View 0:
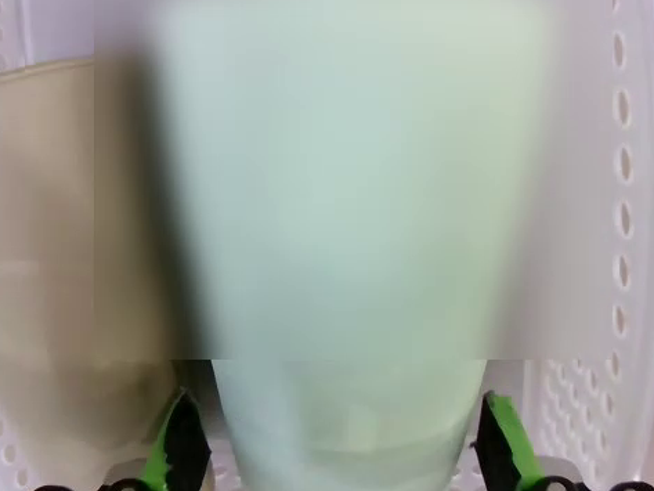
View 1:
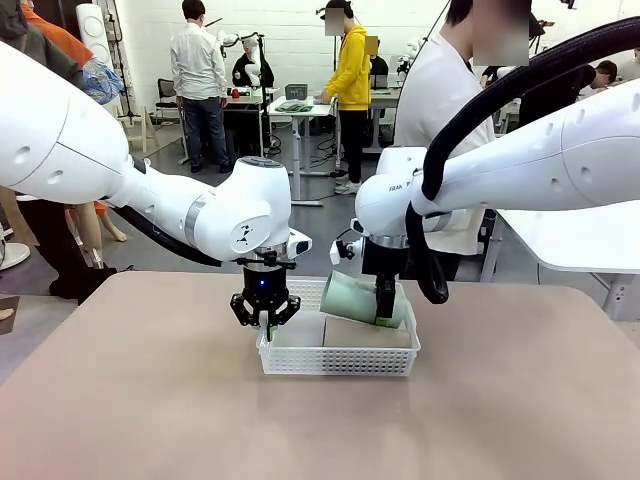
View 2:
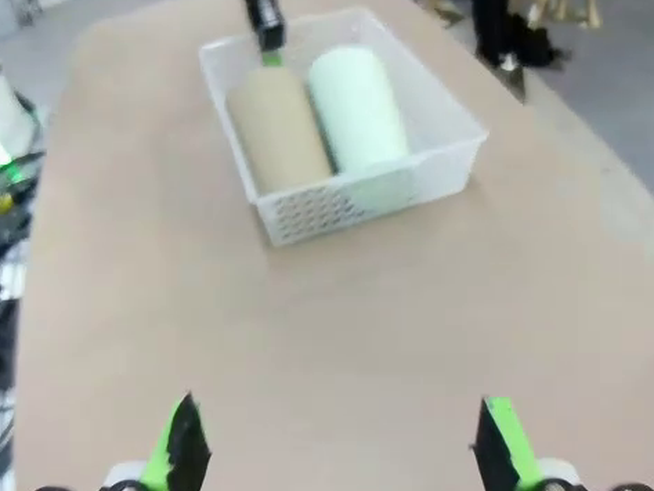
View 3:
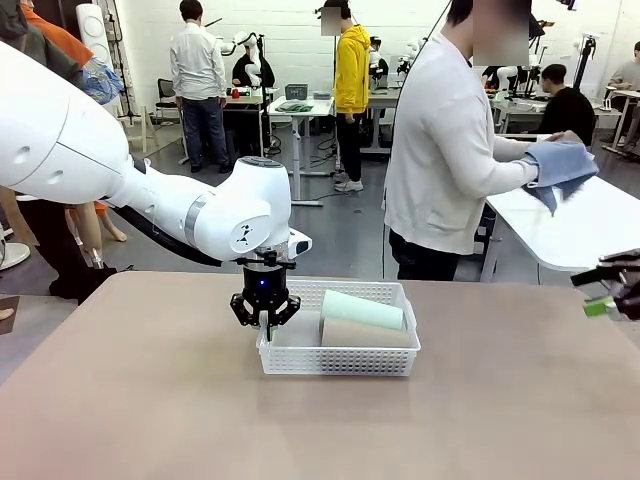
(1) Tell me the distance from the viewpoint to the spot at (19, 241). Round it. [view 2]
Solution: Somewhere near 67 centimetres.
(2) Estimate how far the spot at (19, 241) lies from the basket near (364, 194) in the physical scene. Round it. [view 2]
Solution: The distance is about 56 centimetres.
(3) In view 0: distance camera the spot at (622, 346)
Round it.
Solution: Close to 16 centimetres.
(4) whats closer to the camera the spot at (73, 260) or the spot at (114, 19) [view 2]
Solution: That's the spot at (73, 260).
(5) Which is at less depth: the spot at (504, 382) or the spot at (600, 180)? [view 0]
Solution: The spot at (600, 180).
